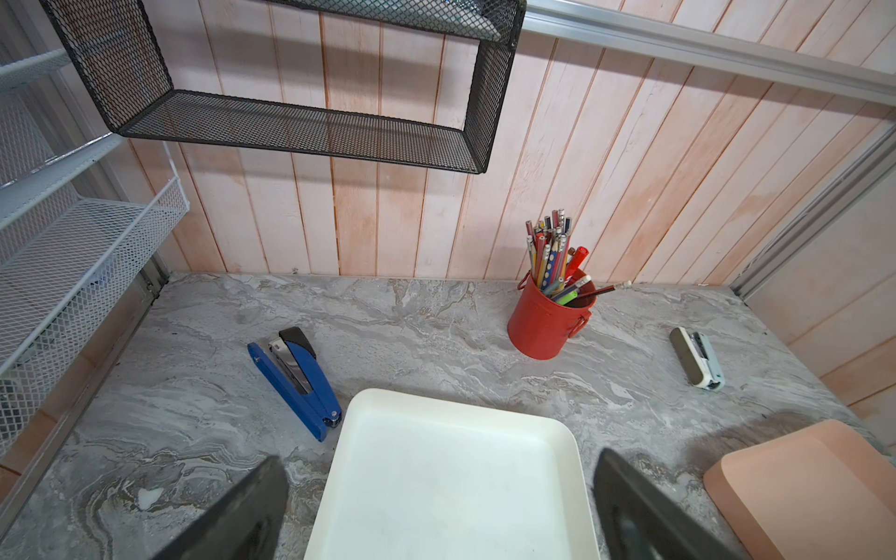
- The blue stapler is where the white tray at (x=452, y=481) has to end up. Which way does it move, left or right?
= left
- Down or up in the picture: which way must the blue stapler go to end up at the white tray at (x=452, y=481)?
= down
